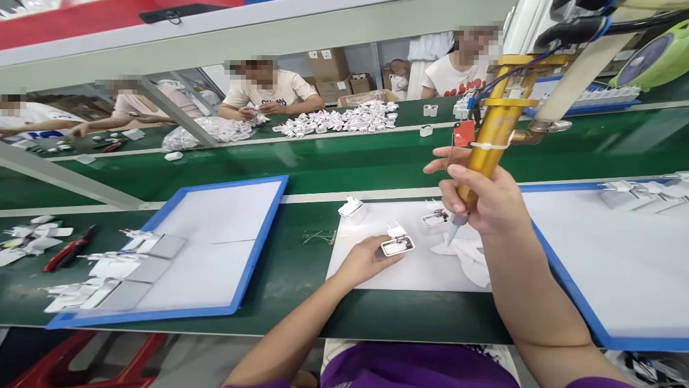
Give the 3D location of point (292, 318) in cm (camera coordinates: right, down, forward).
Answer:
(-7.4, 24.5, 32.1)

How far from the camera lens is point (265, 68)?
3.104 feet

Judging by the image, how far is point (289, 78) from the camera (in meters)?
1.091

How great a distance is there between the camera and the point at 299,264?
451mm

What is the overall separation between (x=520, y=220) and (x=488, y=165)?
2.91 inches

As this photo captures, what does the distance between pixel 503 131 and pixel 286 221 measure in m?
0.527

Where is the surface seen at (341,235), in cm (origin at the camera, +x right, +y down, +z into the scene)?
(-0.5, 12.3, 46.1)

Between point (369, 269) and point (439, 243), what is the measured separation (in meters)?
0.153

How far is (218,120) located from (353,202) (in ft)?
3.720

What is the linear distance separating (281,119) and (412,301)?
3.911 feet

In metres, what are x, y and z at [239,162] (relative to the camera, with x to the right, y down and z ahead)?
(-0.514, -0.215, 1.101)

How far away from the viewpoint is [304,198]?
0.594 meters

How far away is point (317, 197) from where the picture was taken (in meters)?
0.571

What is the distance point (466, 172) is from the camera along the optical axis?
158 millimetres

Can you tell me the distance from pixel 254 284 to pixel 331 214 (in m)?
0.238

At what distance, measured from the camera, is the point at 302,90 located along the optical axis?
43.28 inches

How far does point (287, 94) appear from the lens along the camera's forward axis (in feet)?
3.723

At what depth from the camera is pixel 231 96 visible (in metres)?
1.172
